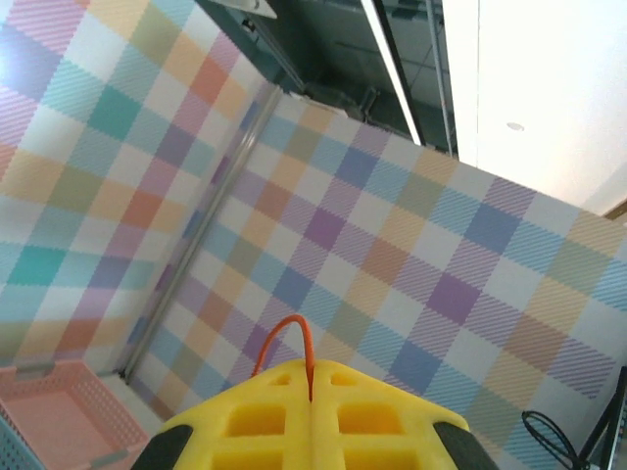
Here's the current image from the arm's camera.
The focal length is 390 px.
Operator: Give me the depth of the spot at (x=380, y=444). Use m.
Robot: 0.059m.
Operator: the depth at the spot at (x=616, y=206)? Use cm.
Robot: 327.2cm.
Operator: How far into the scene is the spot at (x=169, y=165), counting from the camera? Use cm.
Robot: 94.0cm.
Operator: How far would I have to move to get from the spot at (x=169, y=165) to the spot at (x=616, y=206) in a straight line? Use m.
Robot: 3.795m.
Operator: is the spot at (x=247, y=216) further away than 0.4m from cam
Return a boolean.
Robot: True
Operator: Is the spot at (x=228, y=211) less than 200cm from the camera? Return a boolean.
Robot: True
